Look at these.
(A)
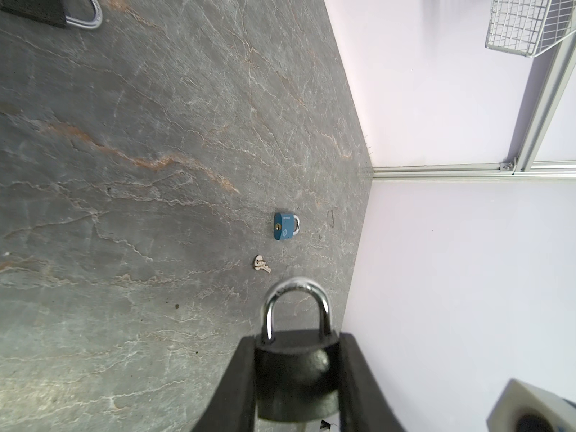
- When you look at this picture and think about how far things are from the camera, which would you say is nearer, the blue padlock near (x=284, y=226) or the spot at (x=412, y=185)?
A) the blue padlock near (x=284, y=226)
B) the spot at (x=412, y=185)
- A
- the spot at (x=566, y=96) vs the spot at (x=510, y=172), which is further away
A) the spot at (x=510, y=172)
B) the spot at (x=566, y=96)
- A
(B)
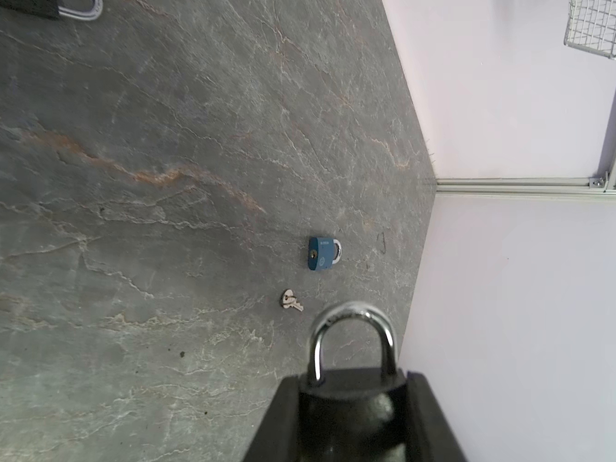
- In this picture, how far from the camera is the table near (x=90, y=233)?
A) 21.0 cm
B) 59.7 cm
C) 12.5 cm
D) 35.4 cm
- A
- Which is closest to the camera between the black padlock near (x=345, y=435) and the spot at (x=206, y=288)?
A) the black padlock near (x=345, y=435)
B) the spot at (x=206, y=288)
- A
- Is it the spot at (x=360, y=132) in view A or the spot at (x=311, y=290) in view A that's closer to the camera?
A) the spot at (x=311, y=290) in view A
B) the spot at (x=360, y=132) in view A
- A
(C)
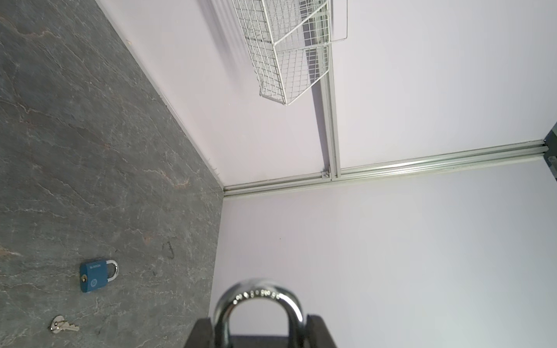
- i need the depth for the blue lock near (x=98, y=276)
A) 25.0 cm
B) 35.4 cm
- B
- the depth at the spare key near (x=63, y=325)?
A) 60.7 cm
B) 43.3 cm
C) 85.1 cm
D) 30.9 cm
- D
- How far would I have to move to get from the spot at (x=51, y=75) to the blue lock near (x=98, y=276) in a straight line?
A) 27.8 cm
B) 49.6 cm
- A
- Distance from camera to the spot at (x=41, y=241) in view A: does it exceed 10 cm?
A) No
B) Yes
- B
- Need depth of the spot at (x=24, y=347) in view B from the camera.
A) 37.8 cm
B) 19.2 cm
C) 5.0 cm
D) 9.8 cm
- B
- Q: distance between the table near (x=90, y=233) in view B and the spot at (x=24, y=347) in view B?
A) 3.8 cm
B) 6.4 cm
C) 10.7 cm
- B
